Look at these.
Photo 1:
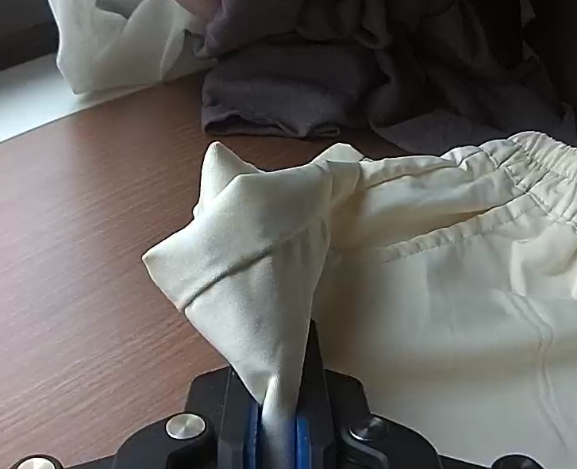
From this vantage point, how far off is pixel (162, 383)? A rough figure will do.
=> Approximately 212 millimetres
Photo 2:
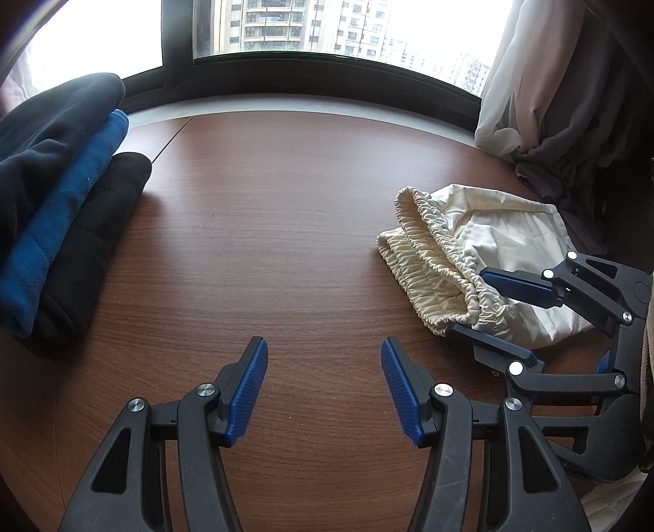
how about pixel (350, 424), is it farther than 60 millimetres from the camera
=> Yes
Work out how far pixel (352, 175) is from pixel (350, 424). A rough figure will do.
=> Approximately 229 millimetres
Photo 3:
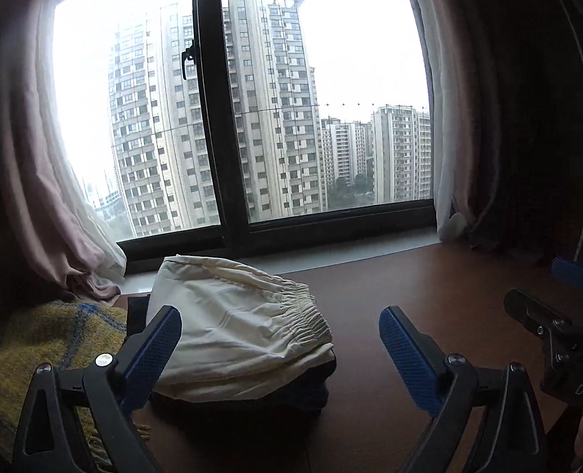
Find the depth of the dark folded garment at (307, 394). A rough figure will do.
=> Approximately 266 millimetres
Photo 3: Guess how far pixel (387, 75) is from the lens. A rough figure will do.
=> Approximately 636 millimetres
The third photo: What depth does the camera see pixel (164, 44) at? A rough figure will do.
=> Approximately 506 millimetres
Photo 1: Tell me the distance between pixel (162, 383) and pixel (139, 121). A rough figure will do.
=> Approximately 220 millimetres
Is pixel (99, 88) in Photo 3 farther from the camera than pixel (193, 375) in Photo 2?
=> Yes
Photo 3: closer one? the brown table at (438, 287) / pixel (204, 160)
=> The brown table at (438, 287)
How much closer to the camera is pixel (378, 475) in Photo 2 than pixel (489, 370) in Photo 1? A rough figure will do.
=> 32 millimetres
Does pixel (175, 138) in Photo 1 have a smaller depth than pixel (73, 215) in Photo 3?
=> Yes
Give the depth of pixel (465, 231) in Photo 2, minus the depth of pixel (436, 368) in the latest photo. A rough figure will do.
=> 120 millimetres
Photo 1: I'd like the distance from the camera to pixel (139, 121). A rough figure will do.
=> Approximately 357 millimetres
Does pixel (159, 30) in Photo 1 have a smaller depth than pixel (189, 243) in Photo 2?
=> No
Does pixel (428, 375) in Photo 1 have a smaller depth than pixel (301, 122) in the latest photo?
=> Yes
